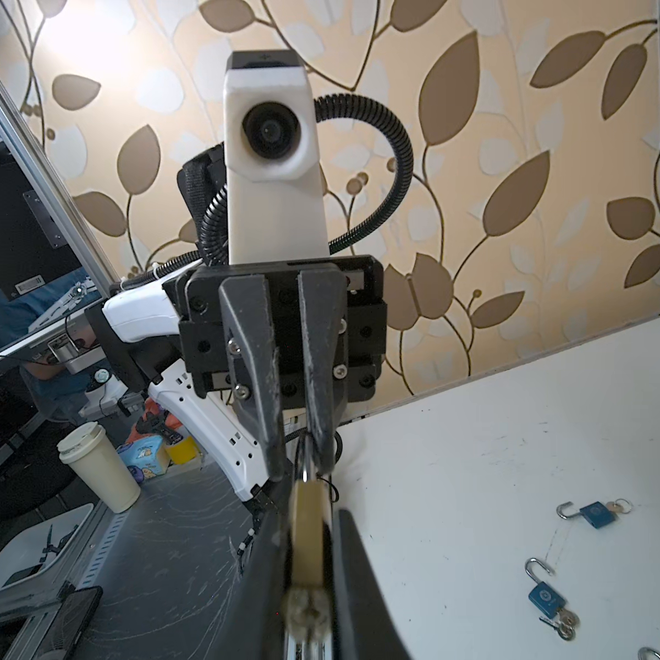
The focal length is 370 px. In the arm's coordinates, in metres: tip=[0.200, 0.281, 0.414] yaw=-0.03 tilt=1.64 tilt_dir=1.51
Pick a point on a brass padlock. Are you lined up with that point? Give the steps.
Brass padlock: pixel (308, 537)
Where the gripper would land if lowered straight down: below the picture
Error right in the picture ≈ 0.003 m
Error up in the picture ≈ -0.010 m (measured in the arm's xy plane; from this camera angle, the point appears above the landing spot)
Picture right, in the arm's axes = (cos(yaw), sin(yaw)) = (cos(-0.03), sin(-0.03)) = (1.000, -0.030)
Picture up, in the arm's axes = (-sin(yaw), cos(yaw)) = (0.030, 1.000)
Move = error right × picture right + error up × picture up = 0.003 × (1.000, -0.030) + (-0.010) × (0.030, 1.000) = (0.003, -0.010) m
Goal = tip + move = (0.200, 0.281) + (0.003, -0.010) = (0.203, 0.271) m
Length of the move = √(0.003² + (-0.010)²) = 0.010 m
Lined up (within 0.02 m)? 0.010 < 0.02, so yes
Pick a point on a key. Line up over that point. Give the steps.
Key: pixel (303, 614)
Where the gripper would land if lowered straight down: below the picture
Error right in the picture ≈ 0.004 m
Error up in the picture ≈ -0.027 m (measured in the arm's xy plane; from this camera angle, the point appears above the landing spot)
Picture right, in the arm's axes = (cos(yaw), sin(yaw)) = (cos(-0.03), sin(-0.03)) = (1.000, -0.030)
Picture up, in the arm's axes = (-sin(yaw), cos(yaw)) = (0.030, 1.000)
Move = error right × picture right + error up × picture up = 0.004 × (1.000, -0.030) + (-0.027) × (0.030, 1.000) = (0.003, -0.027) m
Goal = tip + move = (0.200, 0.281) + (0.003, -0.027) = (0.203, 0.254) m
Length of the move = √(0.003² + (-0.027)²) = 0.027 m
Lined up before the move (within 0.02 m)? 0.027 ≥ 0.02, so no
